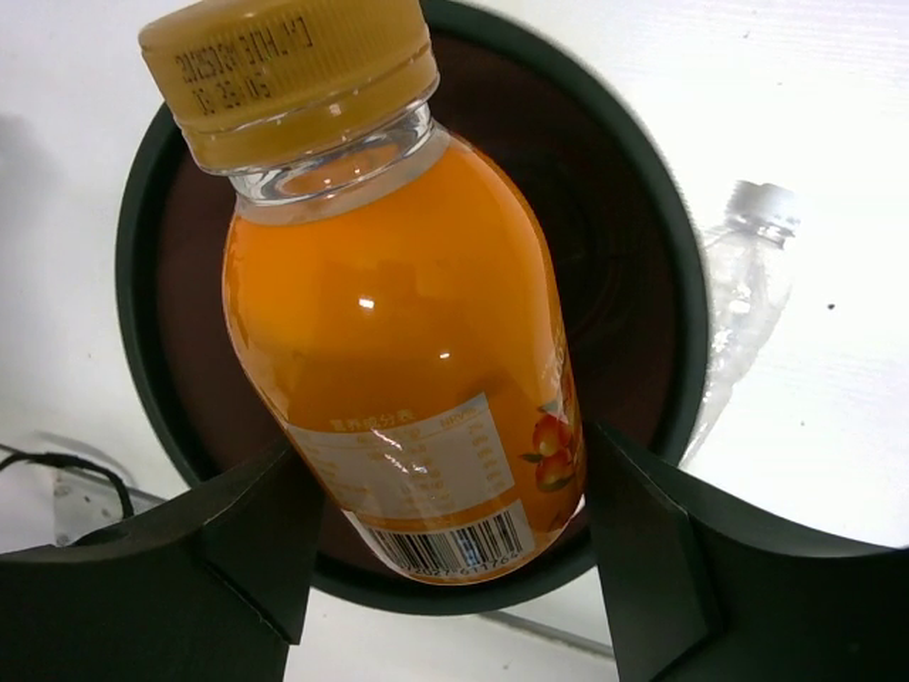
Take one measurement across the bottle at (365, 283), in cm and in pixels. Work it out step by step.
True span: about 5.7 cm
Edges: (228, 326), (539, 230)
Span in pixels = sqrt((539 - 228)^2 + (326 - 230)^2) = 325 px
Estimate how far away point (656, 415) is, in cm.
17.3
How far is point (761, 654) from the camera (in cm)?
6.0
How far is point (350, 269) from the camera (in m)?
0.085
